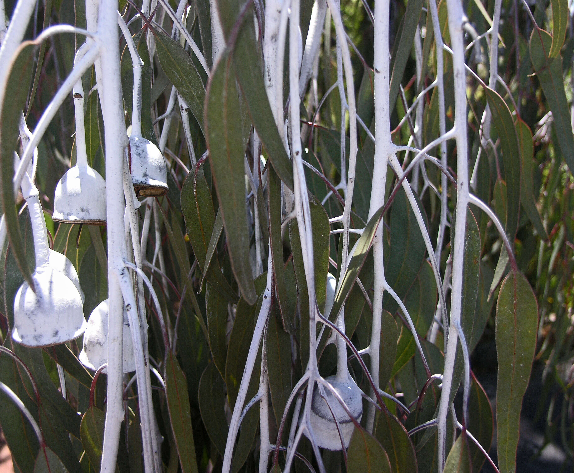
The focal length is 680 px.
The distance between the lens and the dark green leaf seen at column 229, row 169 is 22 cm.
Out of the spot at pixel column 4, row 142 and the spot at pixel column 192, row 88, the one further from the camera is the spot at pixel column 192, row 88.
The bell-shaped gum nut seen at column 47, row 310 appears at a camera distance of 26 cm.
